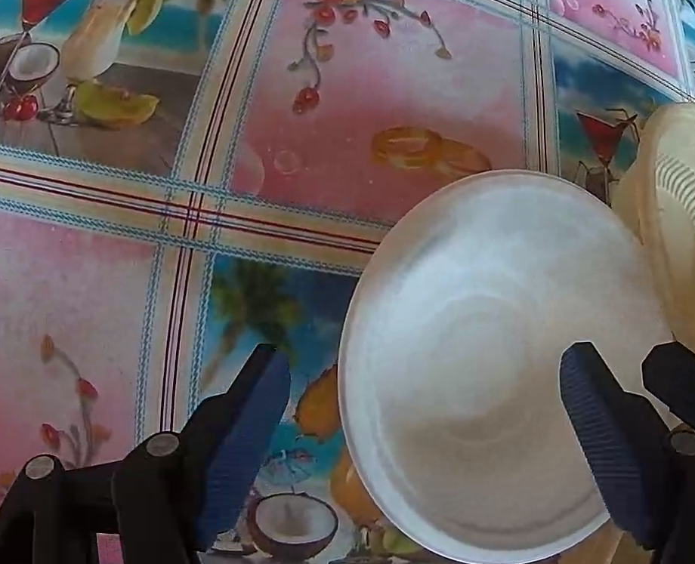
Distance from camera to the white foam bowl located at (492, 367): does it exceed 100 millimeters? Yes.
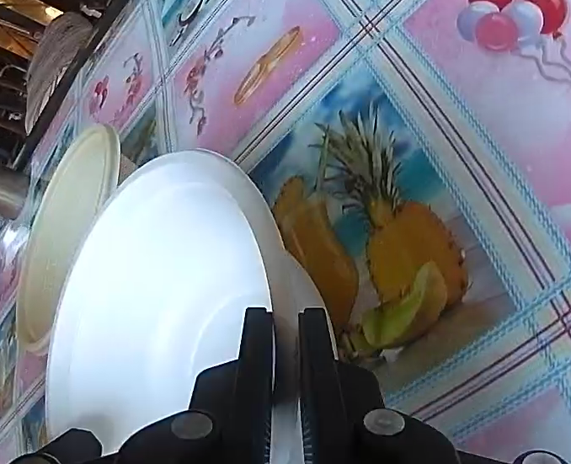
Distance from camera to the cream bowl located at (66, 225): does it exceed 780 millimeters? No.
